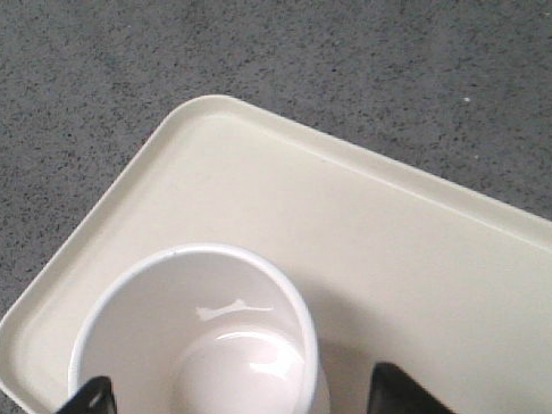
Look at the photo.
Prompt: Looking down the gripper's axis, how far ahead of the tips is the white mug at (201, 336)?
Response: 140 mm

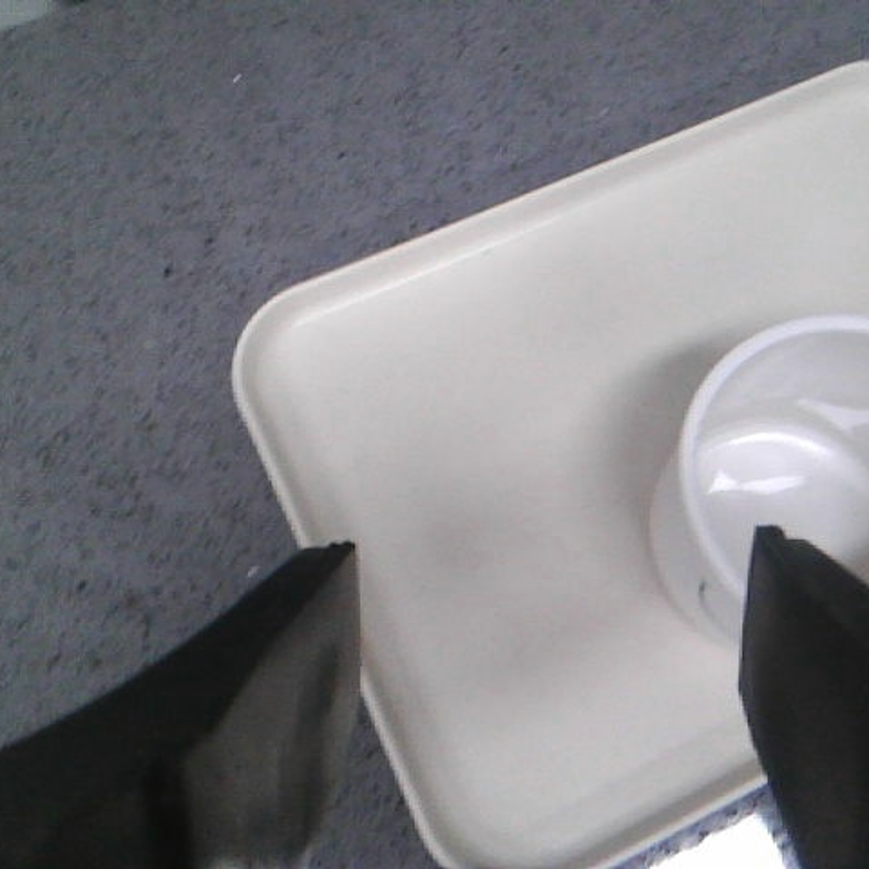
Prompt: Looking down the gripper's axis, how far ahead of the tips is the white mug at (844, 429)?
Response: 185 mm

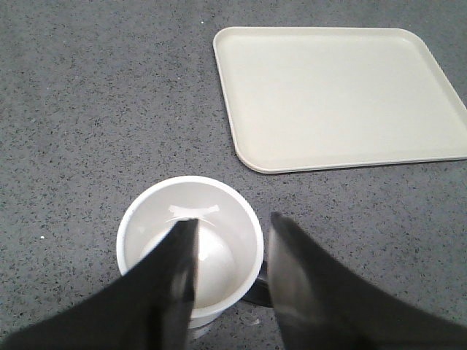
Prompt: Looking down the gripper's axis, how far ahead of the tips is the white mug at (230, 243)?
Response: 158 mm

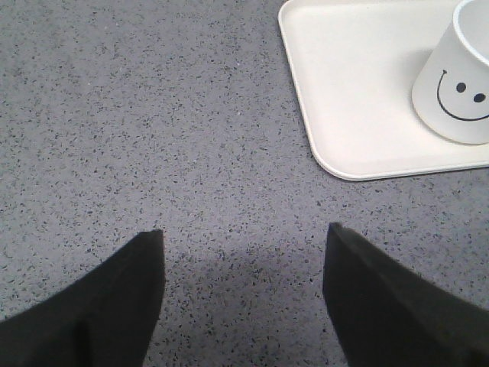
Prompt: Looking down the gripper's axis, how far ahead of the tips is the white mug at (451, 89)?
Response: 203 mm

